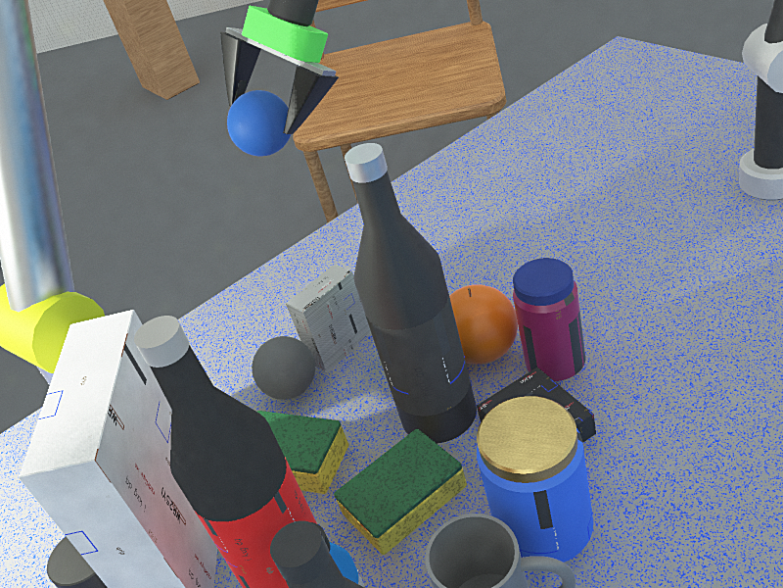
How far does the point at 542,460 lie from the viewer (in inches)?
23.97

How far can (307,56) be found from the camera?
0.81 m

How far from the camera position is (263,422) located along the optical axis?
1.985 ft

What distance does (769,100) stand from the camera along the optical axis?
2.959 feet

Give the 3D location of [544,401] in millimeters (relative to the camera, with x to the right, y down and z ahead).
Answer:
(119, 83, 651)

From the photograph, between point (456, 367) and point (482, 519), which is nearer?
point (482, 519)

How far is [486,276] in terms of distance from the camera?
97.9 centimetres

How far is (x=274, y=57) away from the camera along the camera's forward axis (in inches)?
129.80

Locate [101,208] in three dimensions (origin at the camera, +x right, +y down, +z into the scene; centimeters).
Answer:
(-92.2, -27.2, 266.8)

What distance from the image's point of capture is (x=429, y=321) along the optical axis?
714 millimetres

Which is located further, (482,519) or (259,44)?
(259,44)

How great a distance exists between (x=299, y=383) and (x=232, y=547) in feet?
0.86

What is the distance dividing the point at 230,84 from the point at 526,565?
1.800 ft

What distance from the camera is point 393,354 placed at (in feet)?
2.42

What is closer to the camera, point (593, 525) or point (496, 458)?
point (496, 458)

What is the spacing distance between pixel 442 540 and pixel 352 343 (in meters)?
0.33

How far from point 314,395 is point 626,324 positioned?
334 millimetres

